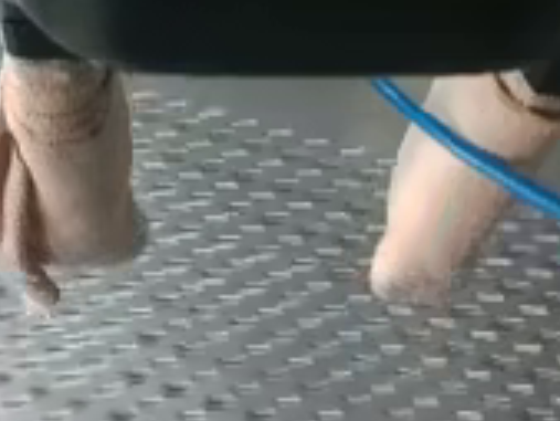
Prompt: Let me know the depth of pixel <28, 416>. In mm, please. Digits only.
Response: 464

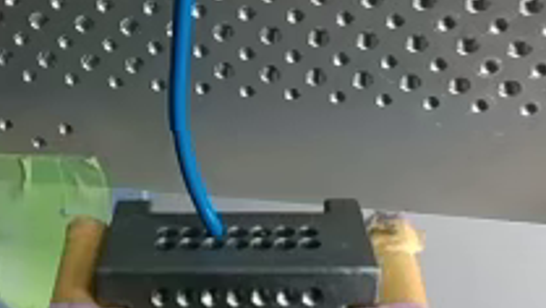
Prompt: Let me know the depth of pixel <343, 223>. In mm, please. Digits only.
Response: 120

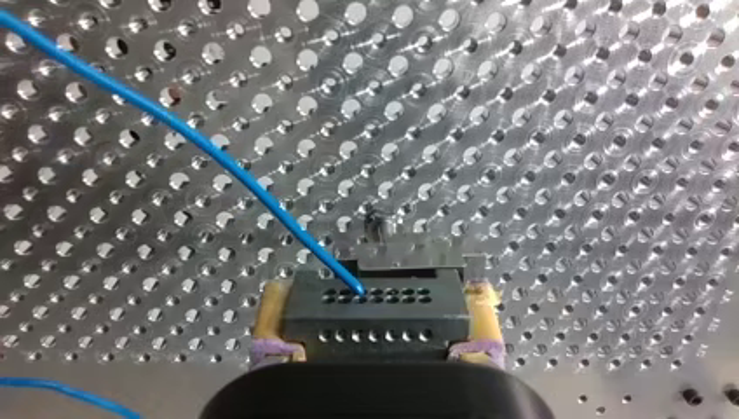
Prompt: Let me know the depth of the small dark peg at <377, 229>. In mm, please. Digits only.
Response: 264

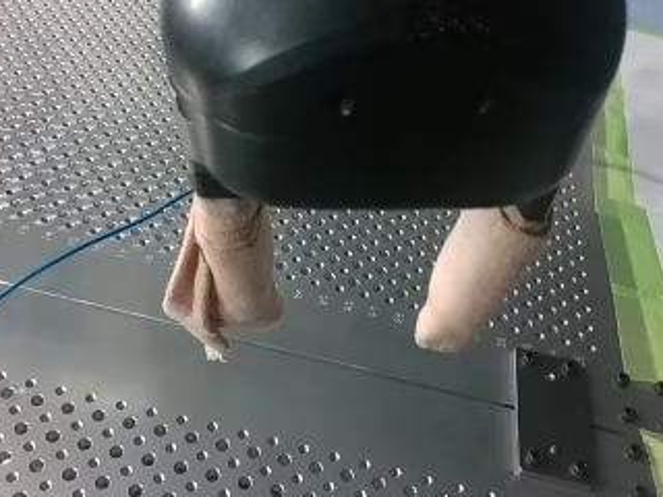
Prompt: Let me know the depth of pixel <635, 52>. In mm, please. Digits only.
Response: 876

